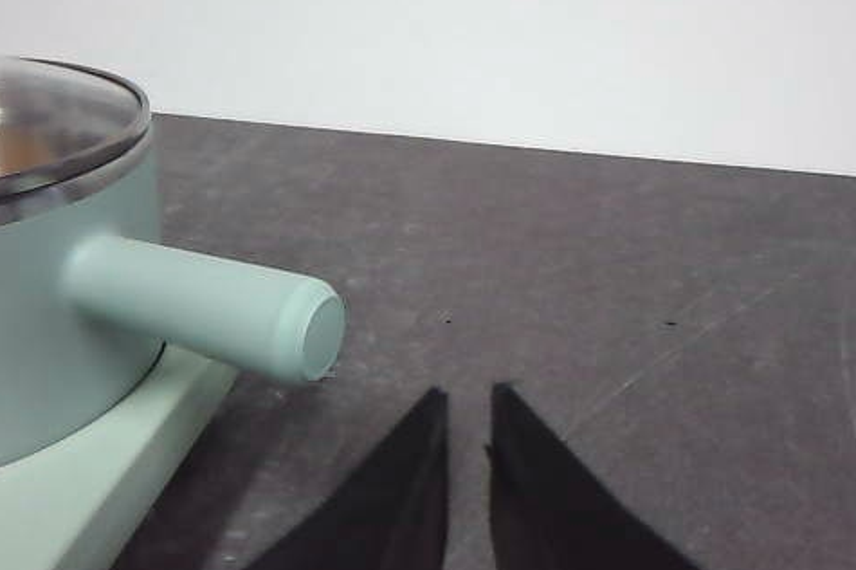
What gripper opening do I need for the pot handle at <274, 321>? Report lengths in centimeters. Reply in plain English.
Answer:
In reality, the pot handle at <274, 321> is 2.8 cm wide.
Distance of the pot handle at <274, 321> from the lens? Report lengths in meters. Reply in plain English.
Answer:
Along the camera's viewing axis, the pot handle at <274, 321> is 0.225 m out.
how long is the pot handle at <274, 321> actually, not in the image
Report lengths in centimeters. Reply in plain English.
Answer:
From one end to the other, the pot handle at <274, 321> is roughly 8.6 cm.
